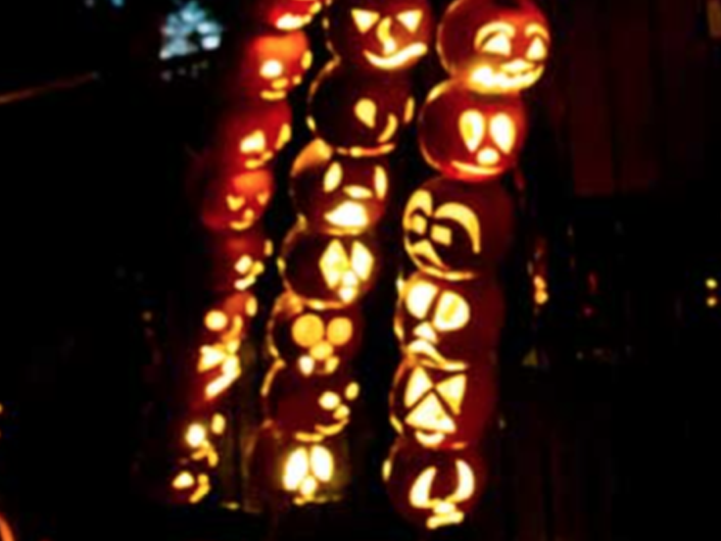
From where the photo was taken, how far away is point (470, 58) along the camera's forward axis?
3978 millimetres

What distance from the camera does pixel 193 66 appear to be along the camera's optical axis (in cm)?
590

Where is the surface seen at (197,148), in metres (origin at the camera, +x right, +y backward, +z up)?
(-0.64, -6.12, 0.49)

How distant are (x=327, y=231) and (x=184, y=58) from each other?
1705mm

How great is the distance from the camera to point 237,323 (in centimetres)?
521

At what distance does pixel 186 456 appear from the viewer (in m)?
5.13

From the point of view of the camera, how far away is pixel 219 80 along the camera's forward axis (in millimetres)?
4904

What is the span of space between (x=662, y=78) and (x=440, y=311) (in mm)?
912

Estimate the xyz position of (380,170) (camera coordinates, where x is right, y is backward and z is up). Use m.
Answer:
(0.06, -4.33, 0.29)

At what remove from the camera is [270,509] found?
4.68 m

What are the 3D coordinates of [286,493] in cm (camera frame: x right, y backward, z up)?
(-21, -451, -65)

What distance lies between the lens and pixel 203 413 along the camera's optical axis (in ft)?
17.0

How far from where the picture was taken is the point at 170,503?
521cm

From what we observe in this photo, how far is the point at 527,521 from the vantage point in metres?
5.21
